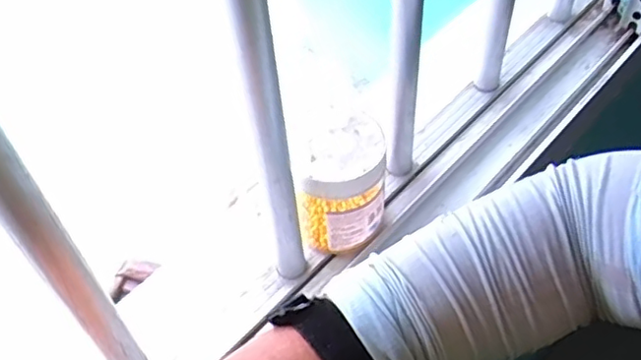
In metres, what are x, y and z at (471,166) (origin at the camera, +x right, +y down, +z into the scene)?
(0.114, -0.010, 0.482)

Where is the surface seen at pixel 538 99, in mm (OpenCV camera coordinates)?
(178, -66, 522)

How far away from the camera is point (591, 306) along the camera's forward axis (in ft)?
0.98

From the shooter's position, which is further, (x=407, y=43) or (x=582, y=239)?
(x=407, y=43)

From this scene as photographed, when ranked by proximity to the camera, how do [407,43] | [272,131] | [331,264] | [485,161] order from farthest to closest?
[485,161] → [331,264] → [407,43] → [272,131]

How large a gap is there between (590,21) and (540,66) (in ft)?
0.31

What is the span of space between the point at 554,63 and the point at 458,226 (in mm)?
307

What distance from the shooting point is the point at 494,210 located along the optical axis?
0.978ft

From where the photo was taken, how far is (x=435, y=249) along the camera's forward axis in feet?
0.97

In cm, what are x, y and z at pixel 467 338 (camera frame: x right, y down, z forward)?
(6.6, 7.1, 28.5)

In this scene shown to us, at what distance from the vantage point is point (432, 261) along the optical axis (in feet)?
0.95

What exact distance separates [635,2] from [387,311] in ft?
1.36

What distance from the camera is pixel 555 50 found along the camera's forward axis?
558 millimetres

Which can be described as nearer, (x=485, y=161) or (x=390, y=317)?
(x=390, y=317)

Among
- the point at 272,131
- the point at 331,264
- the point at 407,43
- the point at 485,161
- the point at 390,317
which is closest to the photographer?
the point at 390,317

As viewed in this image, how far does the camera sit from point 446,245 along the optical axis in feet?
0.97

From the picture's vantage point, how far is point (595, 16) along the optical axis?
593 mm

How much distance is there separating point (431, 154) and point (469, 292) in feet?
0.73

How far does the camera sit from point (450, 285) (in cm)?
28.5

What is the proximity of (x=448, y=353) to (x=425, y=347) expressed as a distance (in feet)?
0.04

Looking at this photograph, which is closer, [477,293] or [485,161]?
[477,293]

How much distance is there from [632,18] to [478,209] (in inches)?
14.06

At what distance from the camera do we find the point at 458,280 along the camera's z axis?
28.5 centimetres
